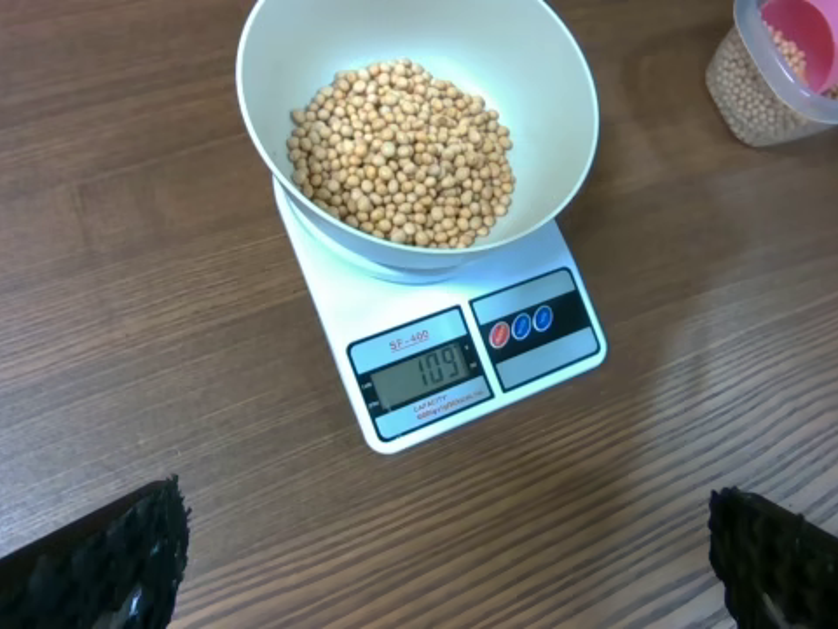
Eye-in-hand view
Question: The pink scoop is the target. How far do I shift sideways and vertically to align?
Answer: Right 0.234 meters, then up 0.076 meters

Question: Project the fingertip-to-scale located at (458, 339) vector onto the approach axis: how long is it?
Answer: 0.208 meters

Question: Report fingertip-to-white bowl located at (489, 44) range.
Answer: 0.288 meters

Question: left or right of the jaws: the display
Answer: Left

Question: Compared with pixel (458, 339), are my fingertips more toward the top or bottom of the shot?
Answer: Bottom

